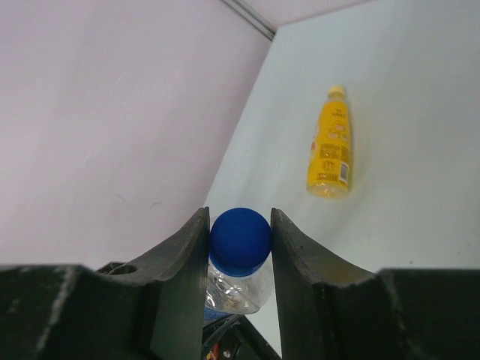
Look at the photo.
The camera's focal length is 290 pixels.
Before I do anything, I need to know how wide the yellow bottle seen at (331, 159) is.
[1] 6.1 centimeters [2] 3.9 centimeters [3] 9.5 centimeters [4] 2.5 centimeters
[1] 6.1 centimeters

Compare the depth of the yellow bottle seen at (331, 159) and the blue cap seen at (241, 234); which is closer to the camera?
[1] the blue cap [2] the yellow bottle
[1] the blue cap

